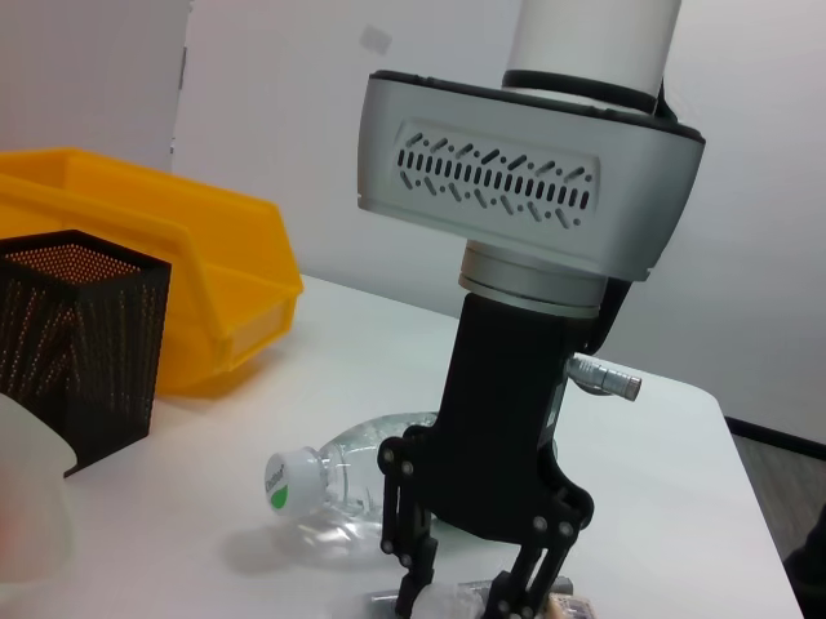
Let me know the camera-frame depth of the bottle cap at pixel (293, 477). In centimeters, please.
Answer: about 38.6 centimetres
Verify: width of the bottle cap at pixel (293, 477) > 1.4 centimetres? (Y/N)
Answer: Y
